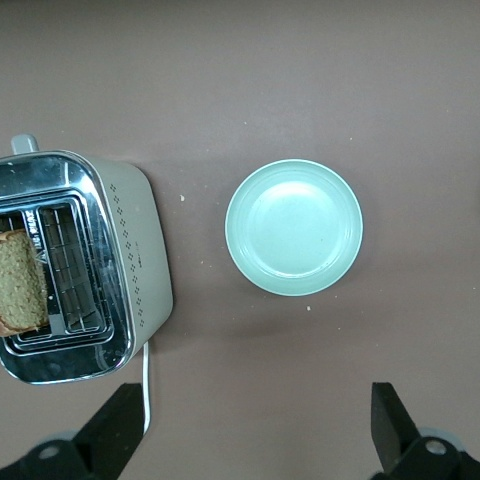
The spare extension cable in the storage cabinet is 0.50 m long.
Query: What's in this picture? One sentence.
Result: A wrist-camera view of a toaster holding bread next to an empty light turquoise plate on a plain surface.
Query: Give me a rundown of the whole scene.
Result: A toaster with a slice of bread in one slot is at the left, partly out of frame, with a white cord running from it. A round, light turquoise plate sits to its right on a plain brownish-grey surface with a few crumbs. Two dark gripper fingers show at the bottom corners.
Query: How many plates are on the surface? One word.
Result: One
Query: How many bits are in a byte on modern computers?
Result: Eight bits
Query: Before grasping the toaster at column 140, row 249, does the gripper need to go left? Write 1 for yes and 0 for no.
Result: 1
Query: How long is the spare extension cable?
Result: 0.50 m
